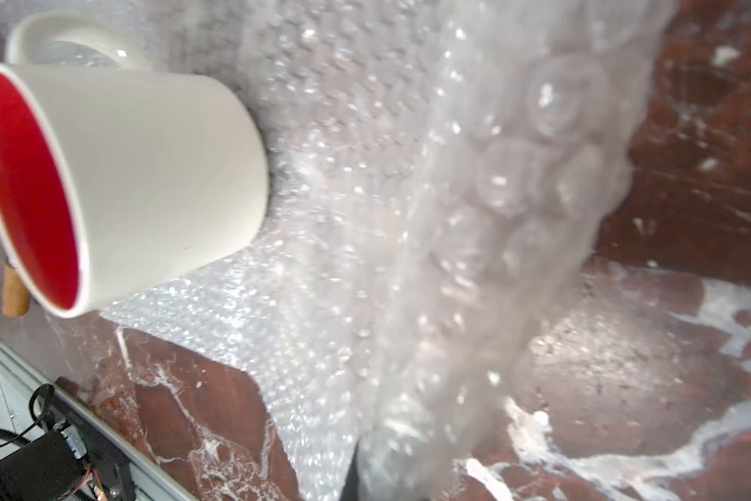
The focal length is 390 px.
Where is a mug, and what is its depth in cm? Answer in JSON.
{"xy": [121, 162], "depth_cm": 13.0}
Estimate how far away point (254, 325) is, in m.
0.225
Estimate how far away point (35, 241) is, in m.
0.166
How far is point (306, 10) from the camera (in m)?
0.156
